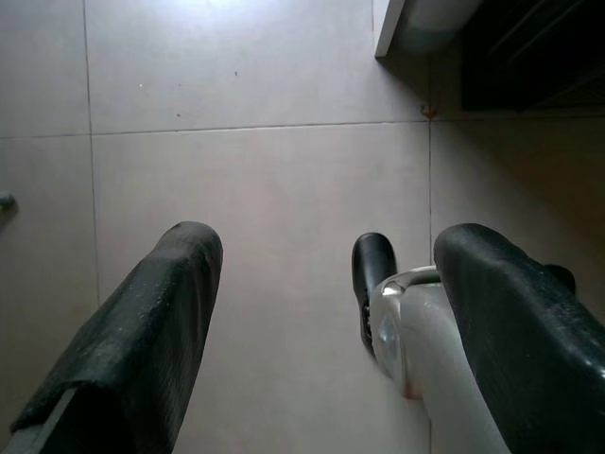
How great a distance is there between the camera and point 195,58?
665 mm

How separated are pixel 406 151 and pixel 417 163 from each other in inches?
1.05

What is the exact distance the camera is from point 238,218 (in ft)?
2.17

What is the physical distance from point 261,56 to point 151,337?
2.198ft

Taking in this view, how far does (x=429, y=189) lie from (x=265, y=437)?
0.52 m

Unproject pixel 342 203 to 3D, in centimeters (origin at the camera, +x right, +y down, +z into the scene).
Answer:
(6.3, -3.5, 64.5)

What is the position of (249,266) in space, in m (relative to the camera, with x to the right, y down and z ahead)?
(-0.097, 0.072, 0.662)

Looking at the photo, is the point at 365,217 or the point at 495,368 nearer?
the point at 495,368

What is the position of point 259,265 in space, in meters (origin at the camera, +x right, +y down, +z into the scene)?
(-0.079, 0.071, 0.660)

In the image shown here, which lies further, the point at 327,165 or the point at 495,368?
the point at 327,165

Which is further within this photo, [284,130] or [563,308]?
[284,130]

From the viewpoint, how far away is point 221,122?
0.67 meters

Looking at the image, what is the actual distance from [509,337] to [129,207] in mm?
720

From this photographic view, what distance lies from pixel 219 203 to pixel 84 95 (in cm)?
32.3

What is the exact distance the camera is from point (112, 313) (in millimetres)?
61

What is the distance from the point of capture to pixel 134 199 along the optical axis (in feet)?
2.27

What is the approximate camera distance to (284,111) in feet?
2.15

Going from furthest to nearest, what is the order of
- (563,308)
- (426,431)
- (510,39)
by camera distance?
(426,431), (510,39), (563,308)

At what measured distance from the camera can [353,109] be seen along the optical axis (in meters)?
0.64

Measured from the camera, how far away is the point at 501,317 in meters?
0.07

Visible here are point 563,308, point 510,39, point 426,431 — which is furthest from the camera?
point 426,431

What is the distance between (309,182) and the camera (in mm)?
648

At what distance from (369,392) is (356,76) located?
1.760 ft
